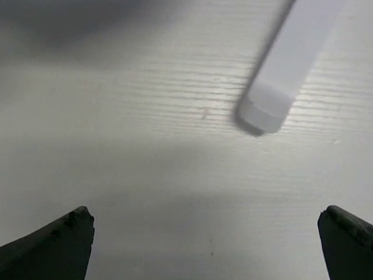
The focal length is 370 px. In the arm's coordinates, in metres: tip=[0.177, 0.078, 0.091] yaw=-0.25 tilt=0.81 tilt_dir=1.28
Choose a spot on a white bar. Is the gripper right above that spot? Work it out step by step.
White bar: at (300, 31)
Where the gripper would land: (198, 185)
Offset right in the image ≈ 0.065 m
Offset up in the image ≈ 0.099 m
Image right, in the arm's axes = (cos(yaw), sin(yaw)) = (cos(-0.25), sin(-0.25)) = (0.969, -0.247)
Image up, in the arm's axes = (-sin(yaw), cos(yaw)) = (0.247, 0.969)
Move = offset right × image right + offset up × image up = 0.065 × (0.969, -0.247) + 0.099 × (0.247, 0.969) = (0.087, 0.080) m
Target = tip + move = (0.177, 0.078) + (0.087, 0.080) = (0.264, 0.158) m
Distance to move = √(0.087² + 0.080²) = 0.118 m
Lined up (within 0.02 m)? 0.118 ≥ 0.02, so no
